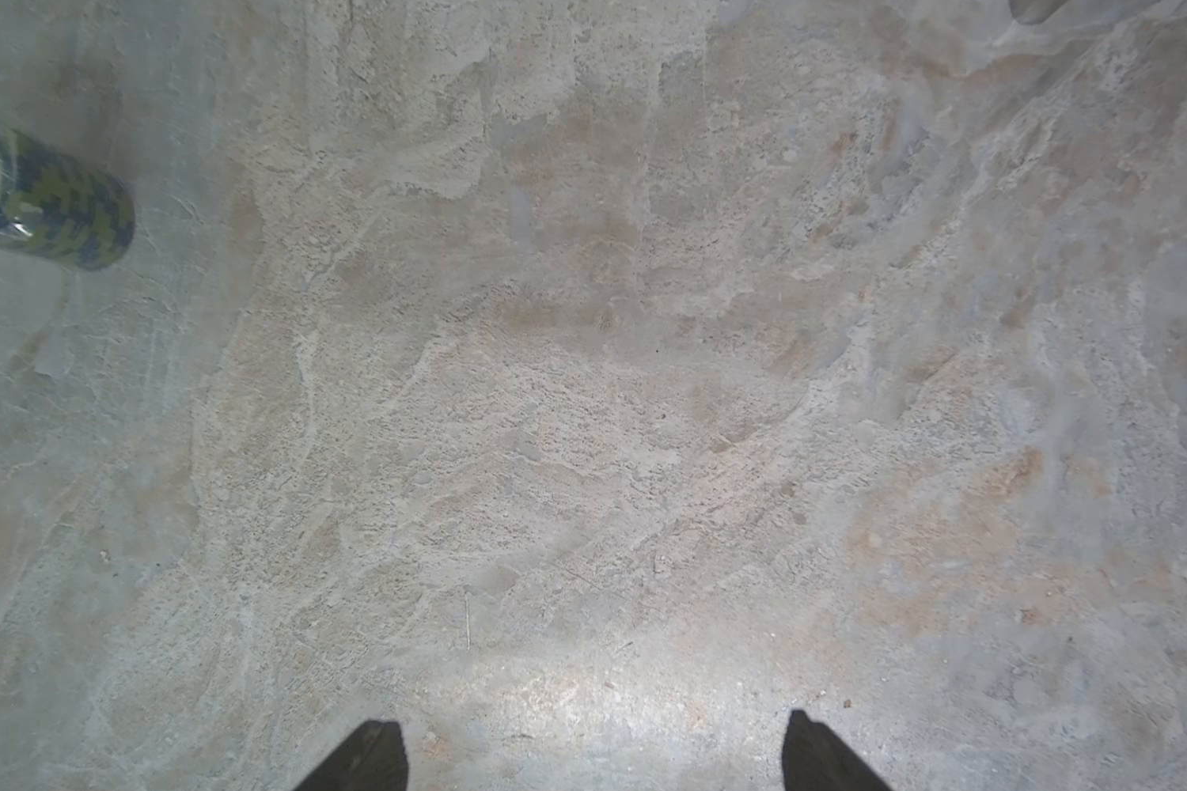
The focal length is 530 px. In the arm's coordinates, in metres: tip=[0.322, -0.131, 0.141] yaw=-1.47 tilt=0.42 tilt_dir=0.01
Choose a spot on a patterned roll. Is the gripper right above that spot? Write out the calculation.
Patterned roll: pixel (20, 188)
Spot straight below the gripper: (588, 544)
Offset right in the image ≈ -0.185 m
Offset up in the image ≈ 0.123 m
Image right, in the arm's axes = (cos(yaw), sin(yaw)) = (cos(-1.47), sin(-1.47)) = (0.101, -0.995)
Image up, in the arm's axes = (-sin(yaw), cos(yaw)) = (0.995, 0.101)
Move = offset right × image right + offset up × image up = -0.185 × (0.101, -0.995) + 0.123 × (0.995, 0.101) = (0.104, 0.196) m
Target = tip + move = (0.322, -0.131) + (0.104, 0.196) = (0.426, 0.065) m
Length of the move = √(0.104² + 0.196²) = 0.222 m
Lined up (within 0.02 m)? 0.222 ≥ 0.02, so no
